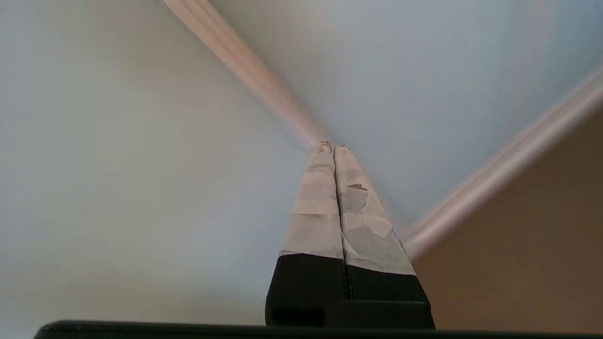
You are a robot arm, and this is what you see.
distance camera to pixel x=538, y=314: 745 millimetres
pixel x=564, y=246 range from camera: 788 millimetres
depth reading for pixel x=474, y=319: 785 millimetres
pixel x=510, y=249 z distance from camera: 826 millimetres
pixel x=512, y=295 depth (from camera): 779 millimetres
